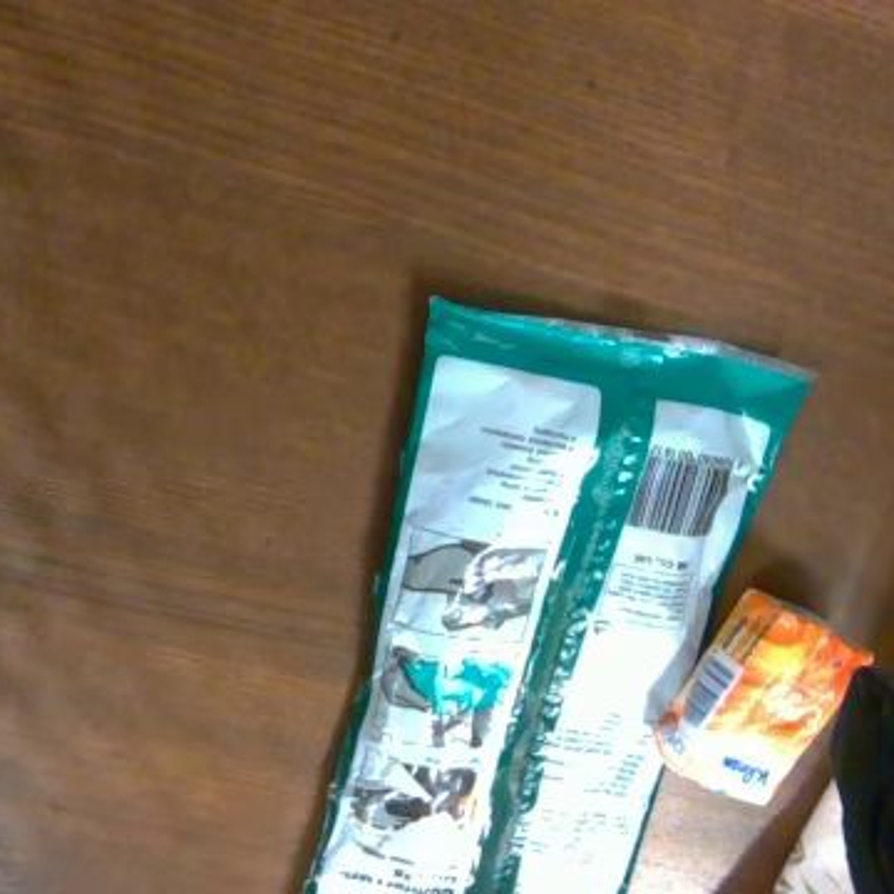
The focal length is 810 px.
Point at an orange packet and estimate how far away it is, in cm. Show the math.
Position in the image: (751, 708)
Endpoints: (704, 783), (814, 618)
Span in the image = √((814 − 704)² + (783 − 618)²) = 198 px
True span ≈ 7.7 cm
Depth = focal length × true span / span in the image = 810 × 7.7 / 198 = 31.5 cm
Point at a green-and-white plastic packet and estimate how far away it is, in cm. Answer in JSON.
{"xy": [597, 435], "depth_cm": 28.1}
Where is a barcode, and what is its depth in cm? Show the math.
Position in the image: (686, 480)
Endpoints: (673, 532), (690, 452)
Span in the image = √((690 − 673)² + (532 − 452)²) = 82 px
True span ≈ 3.0 cm
Depth = focal length × true span / span in the image = 810 × 3.0 / 82 = 29.6 cm
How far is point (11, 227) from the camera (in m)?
0.27
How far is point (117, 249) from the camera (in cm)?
27.7
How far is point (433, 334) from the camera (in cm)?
27.6
